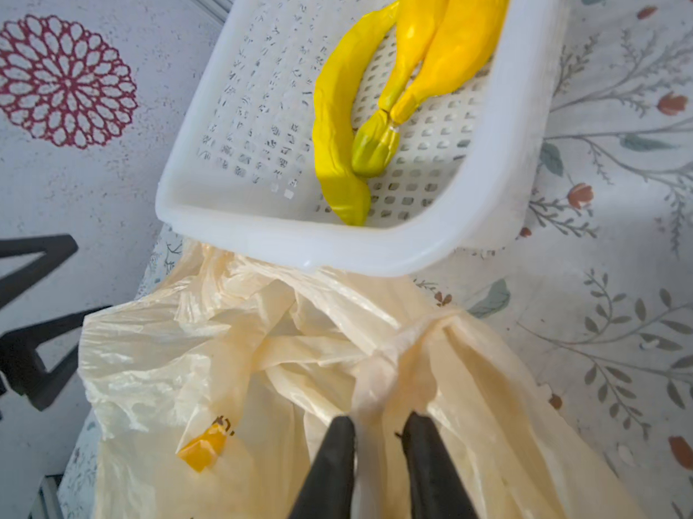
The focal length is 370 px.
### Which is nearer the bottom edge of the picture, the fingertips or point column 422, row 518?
point column 422, row 518

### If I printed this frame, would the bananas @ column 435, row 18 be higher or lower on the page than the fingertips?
higher

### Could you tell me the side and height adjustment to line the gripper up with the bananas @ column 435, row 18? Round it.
3 cm right; 9 cm up

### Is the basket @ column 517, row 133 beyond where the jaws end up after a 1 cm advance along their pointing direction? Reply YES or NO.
YES

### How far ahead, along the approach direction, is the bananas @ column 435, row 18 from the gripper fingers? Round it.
20 cm

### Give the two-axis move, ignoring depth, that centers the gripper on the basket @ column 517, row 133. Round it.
3 cm right; 7 cm up

